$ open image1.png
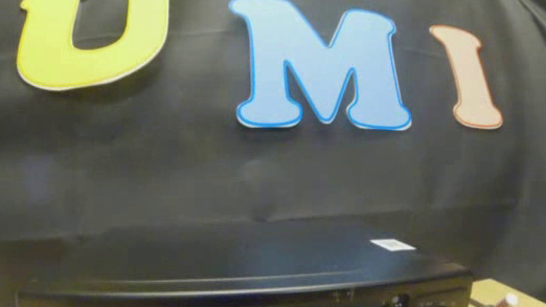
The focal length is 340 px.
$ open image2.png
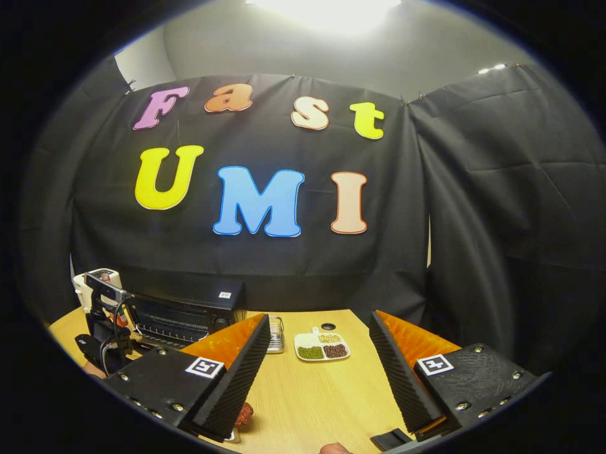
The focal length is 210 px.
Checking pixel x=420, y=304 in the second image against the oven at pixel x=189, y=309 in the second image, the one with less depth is the oven at pixel x=189, y=309 in the second image.
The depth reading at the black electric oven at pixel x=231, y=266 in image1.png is 24.2 centimetres.
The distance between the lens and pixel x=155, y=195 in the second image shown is 64.4 centimetres.
